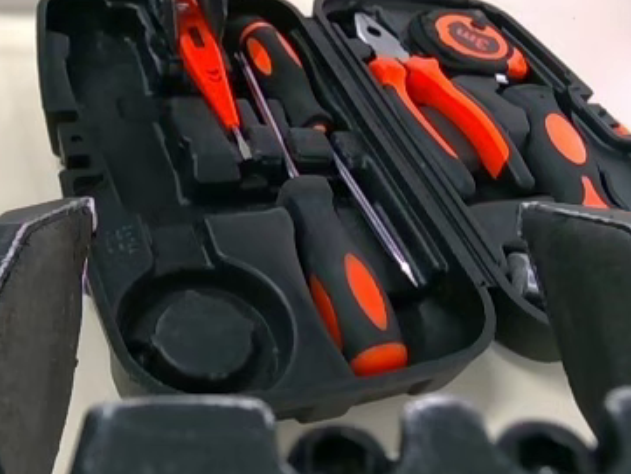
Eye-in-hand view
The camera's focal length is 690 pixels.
What's the depth of the spot at pixel 140,179 in this frame in mm? Number only.
280
depth of the spot at pixel 212,130 relative to the spot at pixel 14,329, how much more
In mm, please. Number only.
231
Depth reading at the spot at pixel 168,305 in mm? Number only.
237
Which would the camera see as farther away: the spot at pixel 312,366 or the spot at pixel 588,126?
spot at pixel 588,126
